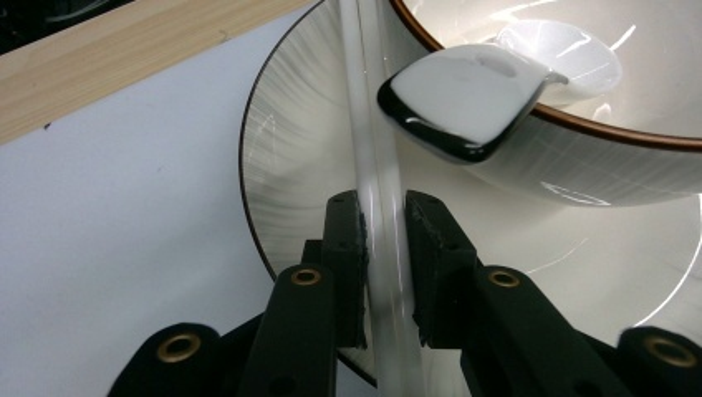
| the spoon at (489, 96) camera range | 2.0in |
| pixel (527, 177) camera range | 3.3in |
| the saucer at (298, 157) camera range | 5.3in |
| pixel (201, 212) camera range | 5.6in |
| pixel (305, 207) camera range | 5.0in |
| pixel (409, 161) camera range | 5.5in |
